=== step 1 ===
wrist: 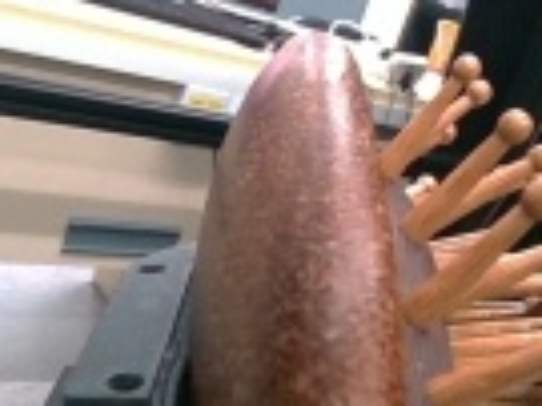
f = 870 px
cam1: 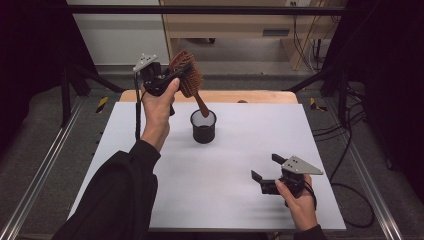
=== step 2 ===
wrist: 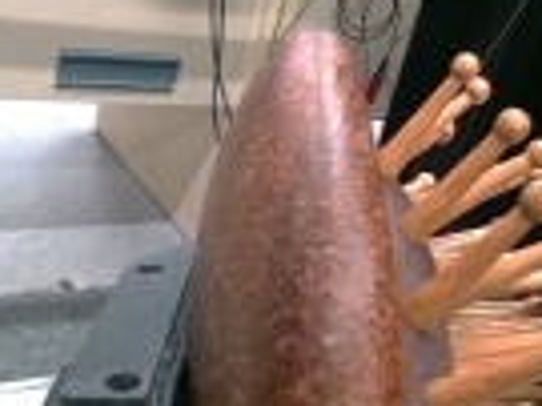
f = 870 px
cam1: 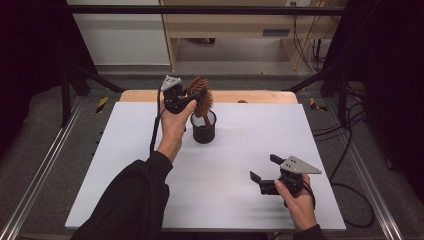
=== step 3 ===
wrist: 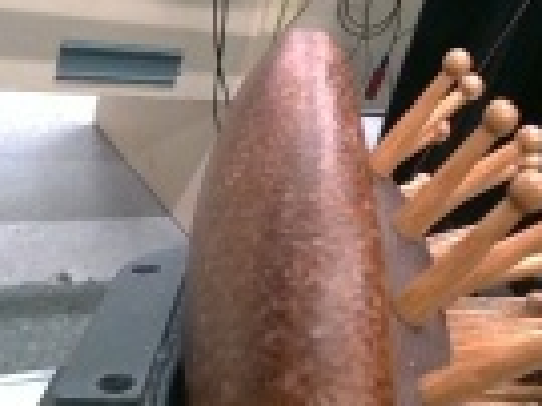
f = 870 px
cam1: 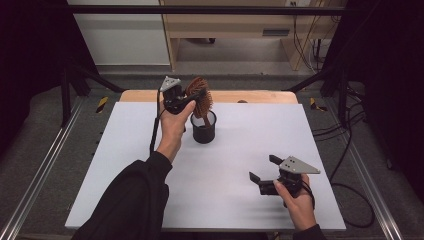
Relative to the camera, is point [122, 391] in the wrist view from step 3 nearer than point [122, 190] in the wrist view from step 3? yep
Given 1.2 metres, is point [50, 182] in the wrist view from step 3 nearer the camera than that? nope
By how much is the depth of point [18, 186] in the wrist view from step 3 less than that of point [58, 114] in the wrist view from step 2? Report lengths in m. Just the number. 0.38
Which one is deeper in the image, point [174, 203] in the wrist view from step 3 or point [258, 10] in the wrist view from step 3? point [174, 203] in the wrist view from step 3
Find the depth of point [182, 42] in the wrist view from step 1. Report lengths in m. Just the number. 1.42
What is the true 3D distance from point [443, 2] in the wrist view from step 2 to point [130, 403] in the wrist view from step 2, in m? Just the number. 1.32
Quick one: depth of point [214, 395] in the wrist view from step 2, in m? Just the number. 0.08
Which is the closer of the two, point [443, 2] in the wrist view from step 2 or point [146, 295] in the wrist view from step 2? point [146, 295] in the wrist view from step 2
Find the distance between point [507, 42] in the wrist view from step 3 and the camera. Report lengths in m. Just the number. 1.32
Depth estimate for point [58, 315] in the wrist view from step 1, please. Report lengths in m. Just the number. 1.96
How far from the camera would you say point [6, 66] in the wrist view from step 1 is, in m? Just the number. 1.20
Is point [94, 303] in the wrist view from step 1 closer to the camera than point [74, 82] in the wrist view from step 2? nope
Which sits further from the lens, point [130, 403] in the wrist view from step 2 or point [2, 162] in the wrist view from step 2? point [2, 162] in the wrist view from step 2
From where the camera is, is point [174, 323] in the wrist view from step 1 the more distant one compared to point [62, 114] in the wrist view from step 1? nope
